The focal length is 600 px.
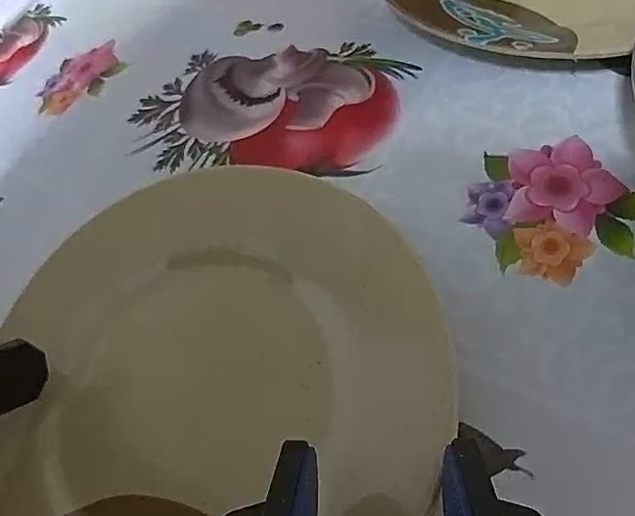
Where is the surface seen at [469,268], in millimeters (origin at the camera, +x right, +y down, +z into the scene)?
(45, 3, 175)

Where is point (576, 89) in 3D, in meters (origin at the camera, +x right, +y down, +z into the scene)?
(0.094, -0.064, 0.201)

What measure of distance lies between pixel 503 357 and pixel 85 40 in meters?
0.291

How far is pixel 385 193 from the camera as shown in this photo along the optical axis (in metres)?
0.198

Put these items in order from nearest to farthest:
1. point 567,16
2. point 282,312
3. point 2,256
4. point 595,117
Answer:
point 282,312 → point 595,117 → point 567,16 → point 2,256

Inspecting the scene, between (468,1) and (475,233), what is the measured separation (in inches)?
4.33

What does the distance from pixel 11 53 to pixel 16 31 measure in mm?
20

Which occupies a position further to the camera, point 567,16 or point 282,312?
point 567,16

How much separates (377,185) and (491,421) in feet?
0.290

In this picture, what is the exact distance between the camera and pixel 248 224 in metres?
0.166

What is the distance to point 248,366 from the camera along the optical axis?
154 millimetres

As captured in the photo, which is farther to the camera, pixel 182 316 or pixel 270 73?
pixel 270 73

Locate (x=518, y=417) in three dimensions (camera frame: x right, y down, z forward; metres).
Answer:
(0.052, 0.042, 0.147)

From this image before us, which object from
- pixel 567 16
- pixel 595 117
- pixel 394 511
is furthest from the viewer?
pixel 567 16

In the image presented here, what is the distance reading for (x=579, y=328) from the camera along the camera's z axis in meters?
0.155

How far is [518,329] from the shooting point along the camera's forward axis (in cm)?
16.0

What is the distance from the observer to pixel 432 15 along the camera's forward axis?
0.214 m

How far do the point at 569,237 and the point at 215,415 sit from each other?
0.377 ft

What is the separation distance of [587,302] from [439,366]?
6.0 centimetres

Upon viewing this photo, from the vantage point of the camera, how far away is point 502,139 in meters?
0.198

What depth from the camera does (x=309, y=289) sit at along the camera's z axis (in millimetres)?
154

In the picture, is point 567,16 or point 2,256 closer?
point 567,16

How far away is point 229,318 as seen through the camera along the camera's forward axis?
16.1 cm
